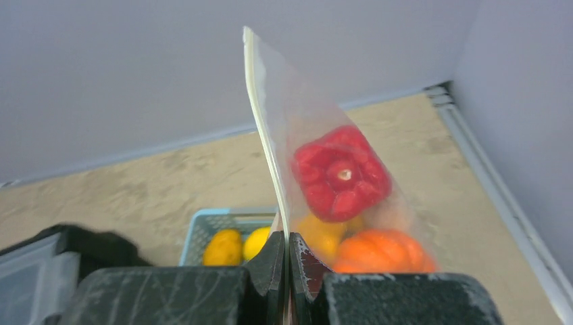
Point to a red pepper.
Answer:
(341, 172)

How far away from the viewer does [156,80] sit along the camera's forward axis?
578mm

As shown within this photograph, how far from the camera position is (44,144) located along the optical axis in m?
0.673

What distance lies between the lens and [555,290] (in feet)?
1.370

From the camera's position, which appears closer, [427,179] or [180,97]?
[427,179]

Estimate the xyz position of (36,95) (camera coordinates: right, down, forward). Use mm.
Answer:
(-500, -139, 569)

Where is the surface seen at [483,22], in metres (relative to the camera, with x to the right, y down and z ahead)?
(0.351, -0.262, 0.531)

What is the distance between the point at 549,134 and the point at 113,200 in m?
0.828

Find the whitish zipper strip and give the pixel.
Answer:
[261, 115]

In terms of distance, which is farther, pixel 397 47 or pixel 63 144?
pixel 63 144

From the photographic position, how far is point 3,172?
729 mm

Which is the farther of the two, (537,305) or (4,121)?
(4,121)

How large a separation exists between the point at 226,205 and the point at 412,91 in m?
0.490

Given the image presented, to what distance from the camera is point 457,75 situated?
25.65 inches

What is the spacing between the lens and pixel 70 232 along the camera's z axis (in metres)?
0.372

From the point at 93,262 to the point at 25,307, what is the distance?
0.074 meters

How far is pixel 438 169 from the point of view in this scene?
55.2 centimetres

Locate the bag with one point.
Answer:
(298, 101)

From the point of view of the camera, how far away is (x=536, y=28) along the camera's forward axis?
0.420 meters

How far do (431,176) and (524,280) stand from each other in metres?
0.208
